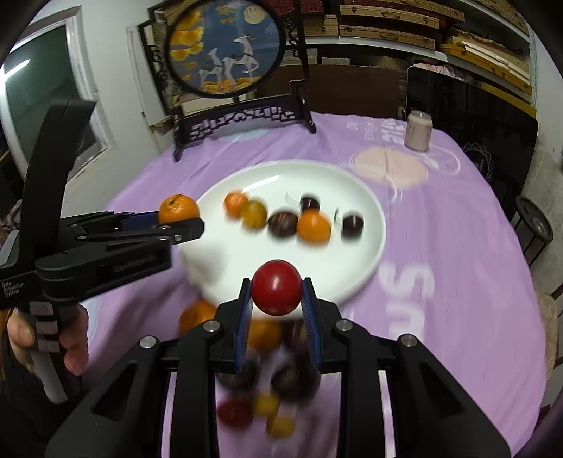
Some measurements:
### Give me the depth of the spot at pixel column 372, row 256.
Looks like 210mm.

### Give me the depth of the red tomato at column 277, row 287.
Looks like 104mm.

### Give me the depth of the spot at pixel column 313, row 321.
Looks like 81mm.

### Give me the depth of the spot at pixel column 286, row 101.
Looks like 519mm.

